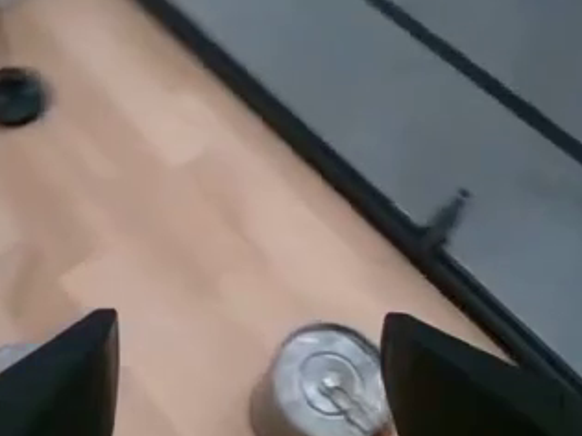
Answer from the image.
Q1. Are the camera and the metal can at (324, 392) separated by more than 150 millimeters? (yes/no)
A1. Yes

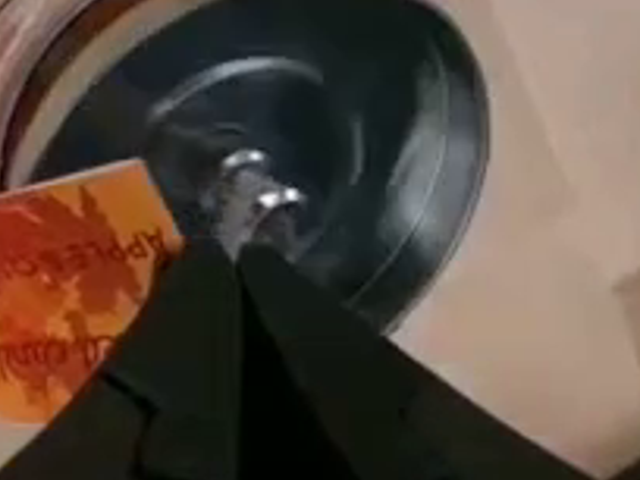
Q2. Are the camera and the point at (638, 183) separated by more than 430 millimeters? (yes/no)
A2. No

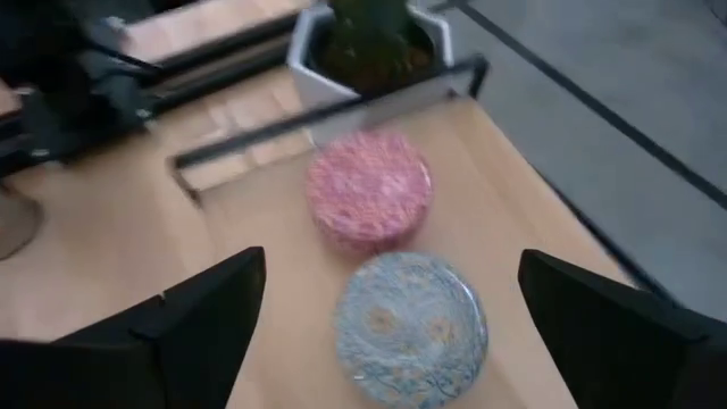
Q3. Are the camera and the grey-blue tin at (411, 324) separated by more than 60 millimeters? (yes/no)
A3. Yes

